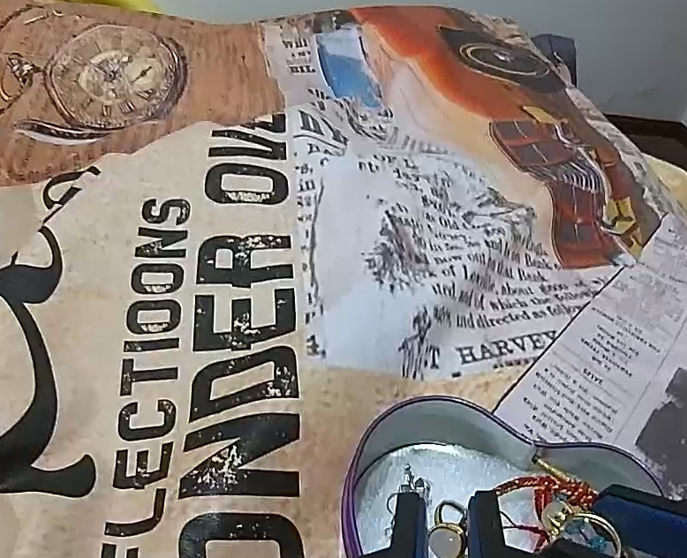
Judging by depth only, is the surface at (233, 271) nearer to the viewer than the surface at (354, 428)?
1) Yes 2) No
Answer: 2)
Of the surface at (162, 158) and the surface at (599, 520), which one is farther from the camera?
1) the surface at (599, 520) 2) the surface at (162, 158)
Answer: 2)
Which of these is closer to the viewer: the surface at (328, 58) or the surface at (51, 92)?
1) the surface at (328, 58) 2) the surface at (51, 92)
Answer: 2)
